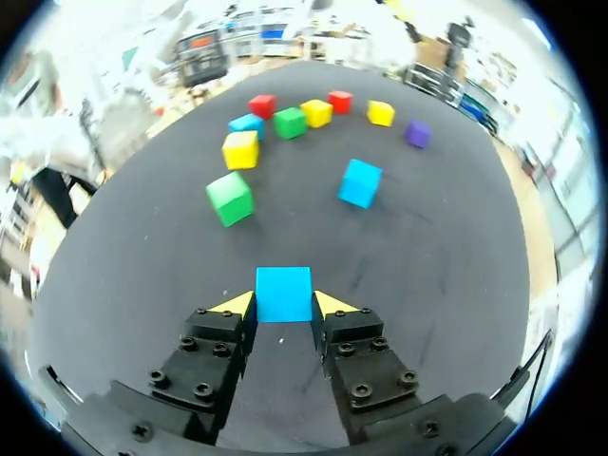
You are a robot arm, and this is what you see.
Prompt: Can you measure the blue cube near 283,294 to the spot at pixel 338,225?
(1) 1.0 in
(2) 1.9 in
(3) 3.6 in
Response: (3)

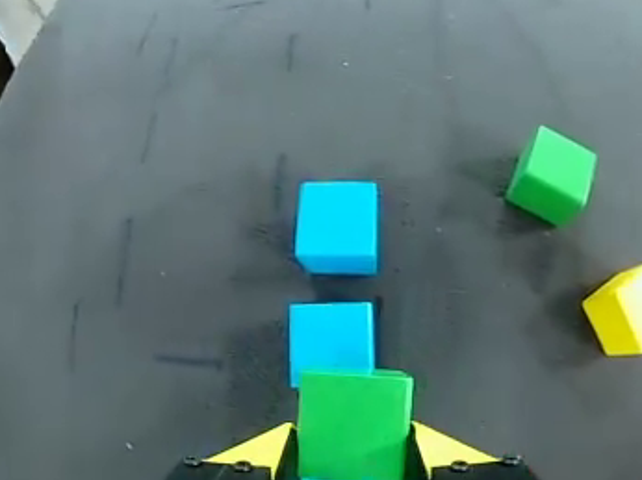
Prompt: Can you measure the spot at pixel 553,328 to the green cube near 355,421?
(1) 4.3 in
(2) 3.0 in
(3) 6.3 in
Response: (1)

